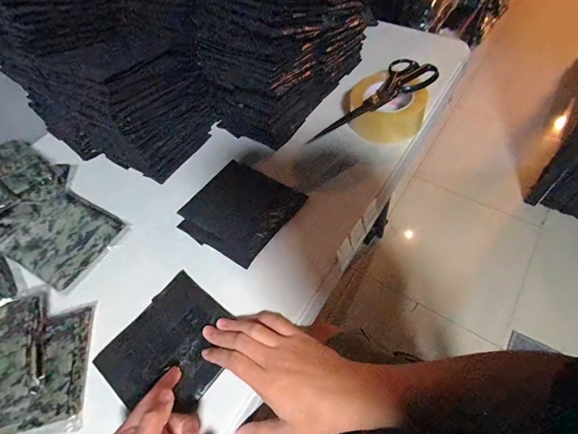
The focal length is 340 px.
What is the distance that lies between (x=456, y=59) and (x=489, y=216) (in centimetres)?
83.8

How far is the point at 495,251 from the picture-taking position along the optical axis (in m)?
1.411

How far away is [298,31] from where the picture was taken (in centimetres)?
46.9

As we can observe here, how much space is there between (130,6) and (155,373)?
0.501 metres

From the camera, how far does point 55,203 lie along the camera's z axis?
0.542 meters

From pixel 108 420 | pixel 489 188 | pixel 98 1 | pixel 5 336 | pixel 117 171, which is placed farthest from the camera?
pixel 489 188

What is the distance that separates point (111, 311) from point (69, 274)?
3.77 inches

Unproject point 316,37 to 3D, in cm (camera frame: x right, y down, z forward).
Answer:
(4.3, -27.3, 52.0)

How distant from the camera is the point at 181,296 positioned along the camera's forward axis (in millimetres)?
445

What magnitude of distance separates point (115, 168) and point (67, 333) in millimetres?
282

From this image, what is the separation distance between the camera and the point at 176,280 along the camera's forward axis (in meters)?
0.459

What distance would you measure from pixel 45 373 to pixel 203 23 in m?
0.482

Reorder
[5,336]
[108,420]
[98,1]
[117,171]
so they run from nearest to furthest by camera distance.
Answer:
[108,420] → [5,336] → [98,1] → [117,171]

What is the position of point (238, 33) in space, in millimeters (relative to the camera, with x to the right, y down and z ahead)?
(-68, -249, 467)

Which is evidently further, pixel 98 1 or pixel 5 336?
pixel 98 1

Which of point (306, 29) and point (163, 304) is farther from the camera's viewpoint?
point (306, 29)

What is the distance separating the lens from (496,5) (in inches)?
74.20

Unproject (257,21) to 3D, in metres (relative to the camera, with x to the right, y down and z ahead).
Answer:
(-0.041, -0.253, 0.445)

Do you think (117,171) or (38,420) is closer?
(38,420)

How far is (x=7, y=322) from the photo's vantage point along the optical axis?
43.3cm

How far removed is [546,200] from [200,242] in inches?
52.39

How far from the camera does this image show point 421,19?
837 mm

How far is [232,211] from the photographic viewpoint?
1.609ft
